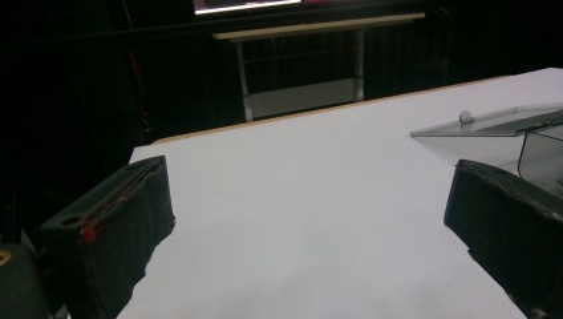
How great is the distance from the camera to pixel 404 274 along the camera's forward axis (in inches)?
6.99

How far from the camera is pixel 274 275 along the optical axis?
0.189m

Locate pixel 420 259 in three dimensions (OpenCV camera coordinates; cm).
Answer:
(9.0, 6.5, 18.7)

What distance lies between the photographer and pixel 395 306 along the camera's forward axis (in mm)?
160

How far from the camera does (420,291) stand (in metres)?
0.166

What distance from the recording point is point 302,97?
1.390 metres

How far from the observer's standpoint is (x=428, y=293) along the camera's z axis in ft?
0.540

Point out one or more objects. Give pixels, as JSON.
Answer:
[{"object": "table", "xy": [319, 200]}]

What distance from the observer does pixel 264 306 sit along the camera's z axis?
0.168 m

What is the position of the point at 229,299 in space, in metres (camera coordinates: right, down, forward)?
(-0.032, 0.085, 0.176)

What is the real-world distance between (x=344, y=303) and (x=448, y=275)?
67 millimetres

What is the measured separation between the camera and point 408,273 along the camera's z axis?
0.178m
